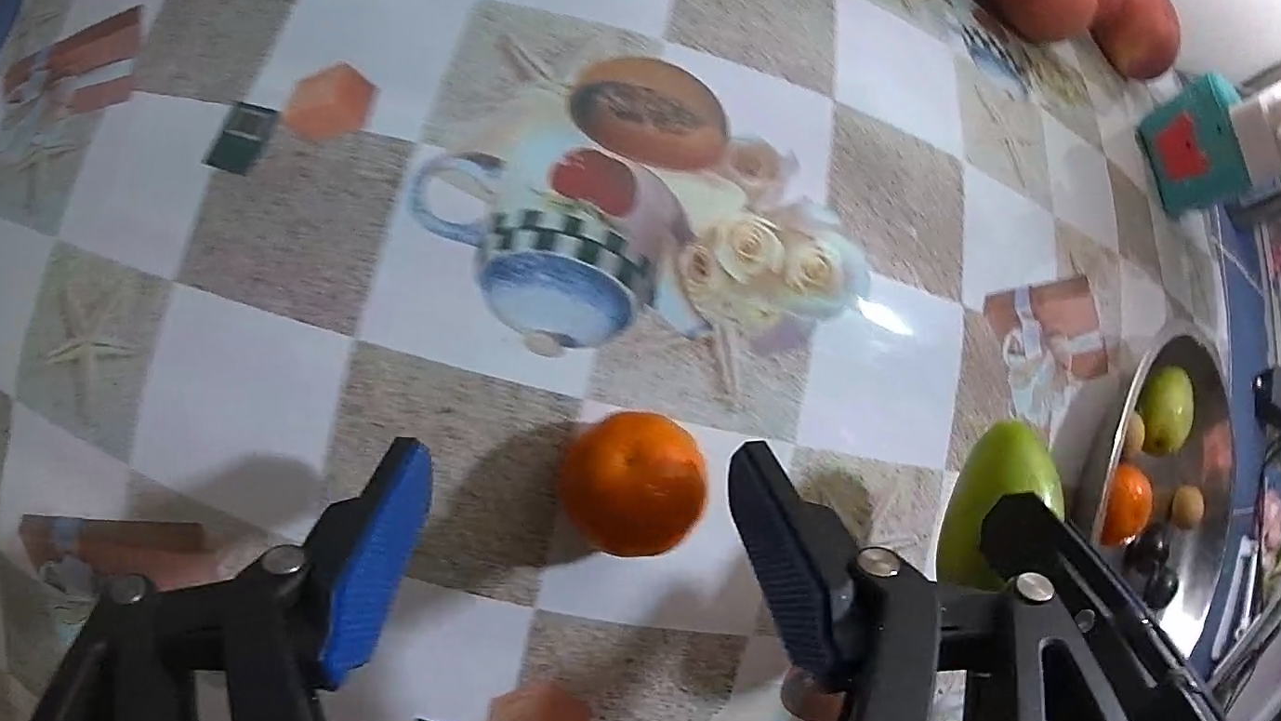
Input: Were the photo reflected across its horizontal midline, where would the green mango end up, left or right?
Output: Right
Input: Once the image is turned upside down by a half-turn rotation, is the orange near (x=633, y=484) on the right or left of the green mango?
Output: Right
